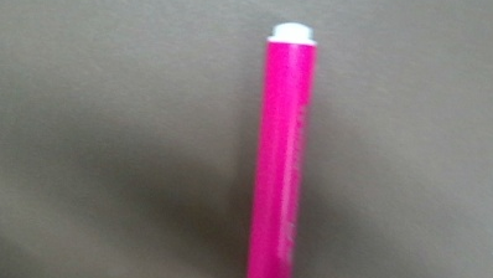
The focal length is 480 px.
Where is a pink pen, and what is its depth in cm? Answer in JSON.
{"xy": [280, 211], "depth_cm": 15.7}
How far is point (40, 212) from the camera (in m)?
0.163
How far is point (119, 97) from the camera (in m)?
0.155
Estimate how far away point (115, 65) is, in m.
0.153
